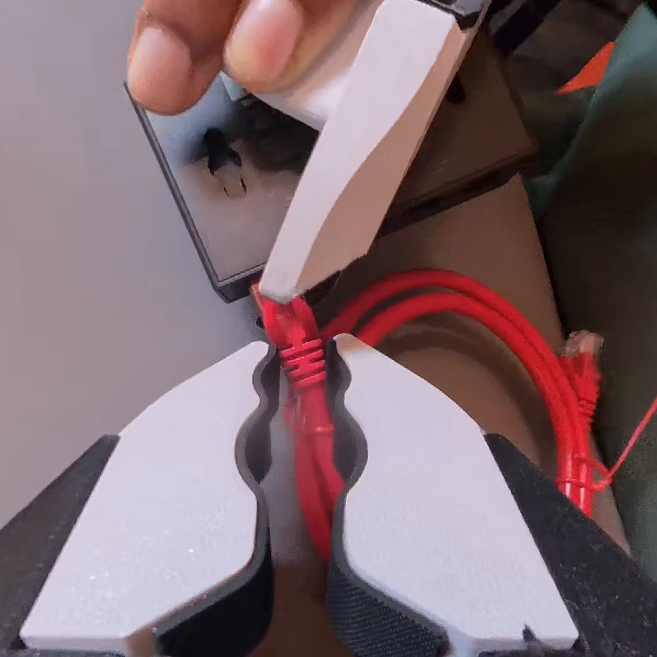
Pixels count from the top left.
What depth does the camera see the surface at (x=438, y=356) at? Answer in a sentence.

I'd estimate 20.8 centimeters.

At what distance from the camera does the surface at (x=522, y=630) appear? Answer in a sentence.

The camera is 6.3 centimeters from the surface at (x=522, y=630).

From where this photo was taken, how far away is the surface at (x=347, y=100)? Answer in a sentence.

I'd estimate 10.0 centimeters.

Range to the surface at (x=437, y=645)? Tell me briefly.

Approximately 6.2 centimeters.

